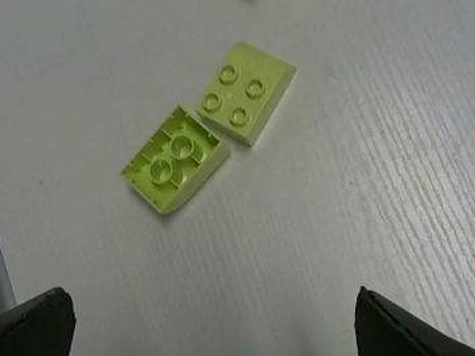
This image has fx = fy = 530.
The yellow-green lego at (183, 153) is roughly 48 mm across.
